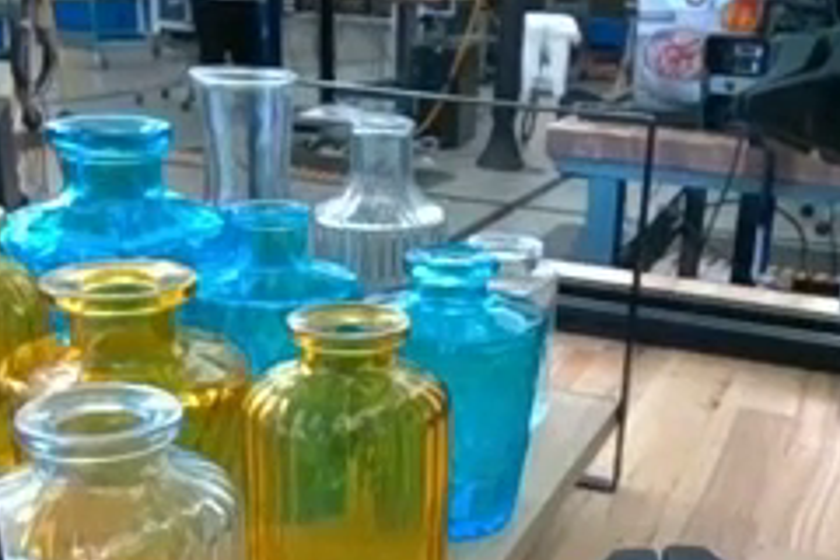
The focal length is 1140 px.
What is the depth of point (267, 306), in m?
0.401
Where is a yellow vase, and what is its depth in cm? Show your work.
Position in the image: (344, 411)
Edge pixels: (250, 479), (446, 479)
Size in pixels = 446 - 250 = 196 px
Real size ~ 5.7 cm
Distance = focal length * real size / size in pixels = 1140 * 5.7 / 196 = 33.2 cm
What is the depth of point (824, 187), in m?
1.775
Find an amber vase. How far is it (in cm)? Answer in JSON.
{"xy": [120, 295], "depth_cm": 32.4}
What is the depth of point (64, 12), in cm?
479.2
